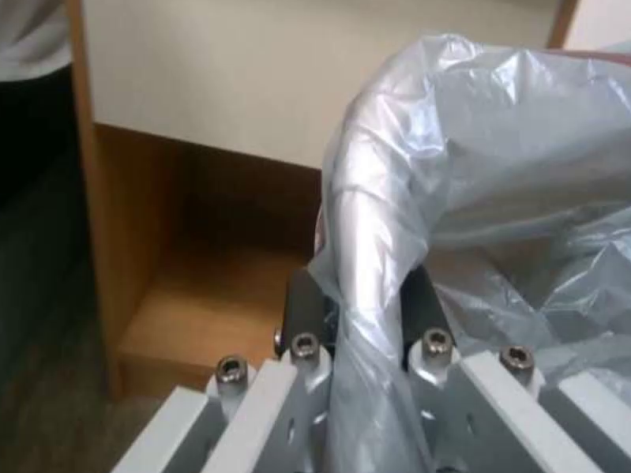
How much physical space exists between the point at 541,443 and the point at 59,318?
61.5cm

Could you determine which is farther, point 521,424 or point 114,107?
point 114,107

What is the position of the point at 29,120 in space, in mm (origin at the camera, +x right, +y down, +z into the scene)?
(-299, -91, 402)

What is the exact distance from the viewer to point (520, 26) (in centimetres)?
30.4

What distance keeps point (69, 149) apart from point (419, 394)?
21.06 inches

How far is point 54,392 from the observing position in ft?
1.54

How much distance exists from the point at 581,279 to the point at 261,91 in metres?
0.26

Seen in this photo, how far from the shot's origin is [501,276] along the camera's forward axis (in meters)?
0.18

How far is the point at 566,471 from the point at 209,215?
2.110 ft

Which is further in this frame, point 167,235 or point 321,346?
point 167,235

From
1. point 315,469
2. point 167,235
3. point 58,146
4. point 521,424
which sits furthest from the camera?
point 167,235

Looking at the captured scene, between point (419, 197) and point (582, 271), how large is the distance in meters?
0.10

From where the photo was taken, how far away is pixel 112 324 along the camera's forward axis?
1.451ft

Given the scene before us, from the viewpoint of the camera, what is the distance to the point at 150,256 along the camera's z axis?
1.720ft

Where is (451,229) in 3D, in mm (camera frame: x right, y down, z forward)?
(55, -2, 156)

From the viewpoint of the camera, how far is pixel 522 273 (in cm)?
17.7

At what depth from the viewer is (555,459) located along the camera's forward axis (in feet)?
0.21

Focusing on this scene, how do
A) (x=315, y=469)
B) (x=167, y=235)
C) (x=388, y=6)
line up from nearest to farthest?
(x=315, y=469) → (x=388, y=6) → (x=167, y=235)

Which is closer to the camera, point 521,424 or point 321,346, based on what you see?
point 521,424

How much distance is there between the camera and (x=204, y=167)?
695 mm

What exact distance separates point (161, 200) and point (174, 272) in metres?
0.08

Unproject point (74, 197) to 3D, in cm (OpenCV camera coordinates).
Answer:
(-35.5, -4.3, 56.9)

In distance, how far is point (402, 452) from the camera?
0.09 m
